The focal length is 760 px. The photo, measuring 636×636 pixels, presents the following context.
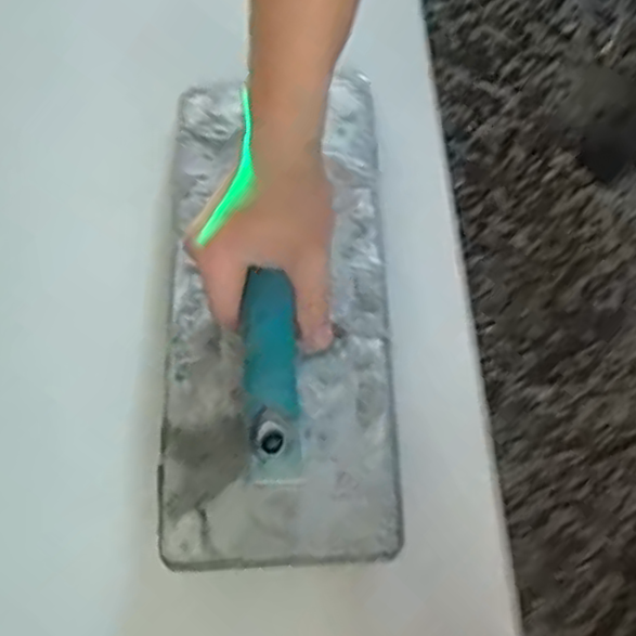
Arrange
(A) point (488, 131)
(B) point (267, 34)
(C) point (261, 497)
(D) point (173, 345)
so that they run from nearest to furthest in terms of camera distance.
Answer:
(B) point (267, 34) → (C) point (261, 497) → (D) point (173, 345) → (A) point (488, 131)

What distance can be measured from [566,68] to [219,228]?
30.0 cm

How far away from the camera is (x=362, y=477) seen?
44.7cm

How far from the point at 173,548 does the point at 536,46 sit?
441 millimetres

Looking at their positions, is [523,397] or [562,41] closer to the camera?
[523,397]

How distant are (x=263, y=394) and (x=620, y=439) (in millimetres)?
230

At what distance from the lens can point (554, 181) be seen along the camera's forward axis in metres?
0.523

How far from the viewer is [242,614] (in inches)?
22.43

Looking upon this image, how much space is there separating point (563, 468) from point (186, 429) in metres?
0.238

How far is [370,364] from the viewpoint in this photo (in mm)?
475

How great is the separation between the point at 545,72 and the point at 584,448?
0.274 m

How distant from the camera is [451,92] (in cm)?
57.6

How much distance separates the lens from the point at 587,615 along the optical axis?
451 millimetres

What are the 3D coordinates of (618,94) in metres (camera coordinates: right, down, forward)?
(0.231, -0.172, 0.581)

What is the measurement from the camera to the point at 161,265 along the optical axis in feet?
1.695

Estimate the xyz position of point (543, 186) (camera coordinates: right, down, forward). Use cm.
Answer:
(15.7, -9.1, 52.6)

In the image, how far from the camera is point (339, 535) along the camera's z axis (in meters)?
0.436

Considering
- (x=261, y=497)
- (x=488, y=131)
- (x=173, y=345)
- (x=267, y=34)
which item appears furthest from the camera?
(x=488, y=131)

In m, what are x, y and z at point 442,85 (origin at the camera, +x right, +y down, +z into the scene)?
(0.095, -0.178, 0.579)

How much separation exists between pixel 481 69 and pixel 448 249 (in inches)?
10.35

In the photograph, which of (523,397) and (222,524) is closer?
(222,524)

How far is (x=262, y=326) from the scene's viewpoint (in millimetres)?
426

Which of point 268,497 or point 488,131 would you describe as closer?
point 268,497
